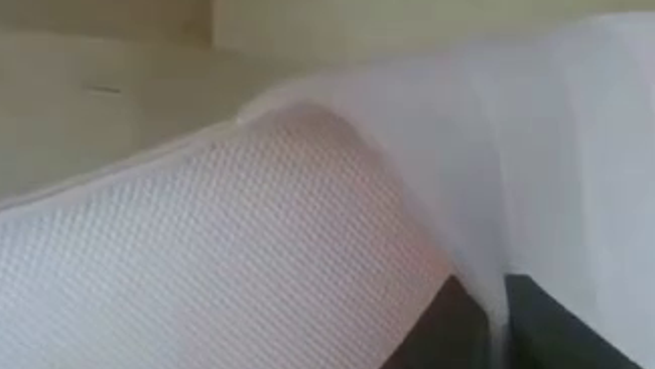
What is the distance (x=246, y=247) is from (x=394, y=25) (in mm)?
74

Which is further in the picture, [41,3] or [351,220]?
[41,3]

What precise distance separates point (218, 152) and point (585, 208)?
79 mm

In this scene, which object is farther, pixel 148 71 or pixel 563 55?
pixel 148 71

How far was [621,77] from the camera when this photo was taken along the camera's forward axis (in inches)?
5.61

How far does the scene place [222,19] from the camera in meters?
0.173

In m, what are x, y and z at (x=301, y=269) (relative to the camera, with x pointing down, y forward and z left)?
(0.018, 0.140, 0.005)

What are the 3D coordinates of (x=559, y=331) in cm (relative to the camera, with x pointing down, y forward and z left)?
(1.7, 7.4, -2.7)

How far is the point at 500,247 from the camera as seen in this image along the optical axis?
0.400 ft

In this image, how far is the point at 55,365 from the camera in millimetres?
143

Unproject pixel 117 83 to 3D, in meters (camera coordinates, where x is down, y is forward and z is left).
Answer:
(-0.025, 0.170, 0.050)

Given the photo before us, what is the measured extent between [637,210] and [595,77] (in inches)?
1.25

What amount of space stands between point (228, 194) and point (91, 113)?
4.9cm

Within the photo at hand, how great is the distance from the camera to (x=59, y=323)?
144mm

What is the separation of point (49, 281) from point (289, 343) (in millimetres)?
50

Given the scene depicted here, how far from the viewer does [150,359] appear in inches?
5.59

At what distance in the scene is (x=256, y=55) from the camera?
0.565ft

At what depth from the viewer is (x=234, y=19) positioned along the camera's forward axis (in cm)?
17.3

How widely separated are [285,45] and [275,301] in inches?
2.71

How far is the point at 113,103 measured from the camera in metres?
0.169
